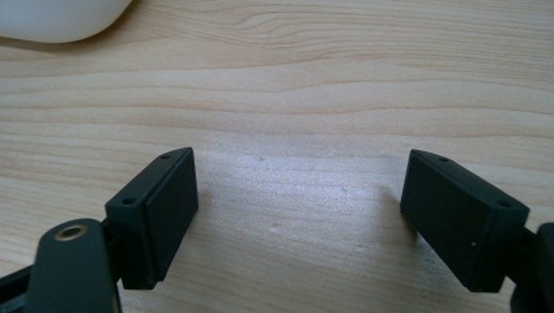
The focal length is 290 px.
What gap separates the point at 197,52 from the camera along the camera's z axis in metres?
0.150

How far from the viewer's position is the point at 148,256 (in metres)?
0.061

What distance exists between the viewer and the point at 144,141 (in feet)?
0.413

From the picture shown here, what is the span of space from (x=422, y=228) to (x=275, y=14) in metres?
0.136

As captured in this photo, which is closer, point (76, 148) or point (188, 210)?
point (188, 210)

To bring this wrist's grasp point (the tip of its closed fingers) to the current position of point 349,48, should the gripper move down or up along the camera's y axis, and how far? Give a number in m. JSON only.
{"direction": "up", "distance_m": 0.063}

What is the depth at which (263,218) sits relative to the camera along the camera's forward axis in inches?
4.38

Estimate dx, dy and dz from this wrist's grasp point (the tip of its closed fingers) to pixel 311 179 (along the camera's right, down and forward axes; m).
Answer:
(0.006, 0.003, 0.006)

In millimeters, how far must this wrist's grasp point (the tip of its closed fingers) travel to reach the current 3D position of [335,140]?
26

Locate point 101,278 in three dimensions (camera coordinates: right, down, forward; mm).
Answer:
(-29, 20, 46)

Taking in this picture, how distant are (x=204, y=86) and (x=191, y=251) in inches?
3.06

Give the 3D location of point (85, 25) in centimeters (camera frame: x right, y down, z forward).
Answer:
(-9.7, -6.7, 14.3)

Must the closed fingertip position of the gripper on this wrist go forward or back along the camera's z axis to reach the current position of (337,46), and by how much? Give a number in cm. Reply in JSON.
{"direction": "forward", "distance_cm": 3.9}

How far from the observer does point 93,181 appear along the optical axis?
115 mm

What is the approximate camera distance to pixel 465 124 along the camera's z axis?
0.129 m

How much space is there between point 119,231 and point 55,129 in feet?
0.324

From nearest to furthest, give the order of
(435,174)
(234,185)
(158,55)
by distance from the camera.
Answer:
(435,174), (234,185), (158,55)

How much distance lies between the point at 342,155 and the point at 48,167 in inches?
4.91

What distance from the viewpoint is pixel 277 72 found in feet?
0.469

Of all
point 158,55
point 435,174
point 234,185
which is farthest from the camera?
point 158,55

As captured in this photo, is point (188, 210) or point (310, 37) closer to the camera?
point (188, 210)

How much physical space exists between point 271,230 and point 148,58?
11.0cm

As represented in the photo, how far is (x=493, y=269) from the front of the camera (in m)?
0.067

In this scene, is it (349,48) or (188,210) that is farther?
(349,48)

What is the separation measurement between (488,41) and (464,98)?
1.81 inches

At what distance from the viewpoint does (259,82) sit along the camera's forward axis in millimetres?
140

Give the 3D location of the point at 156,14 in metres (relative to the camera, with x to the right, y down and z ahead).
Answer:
(-0.070, -0.082, 0.163)
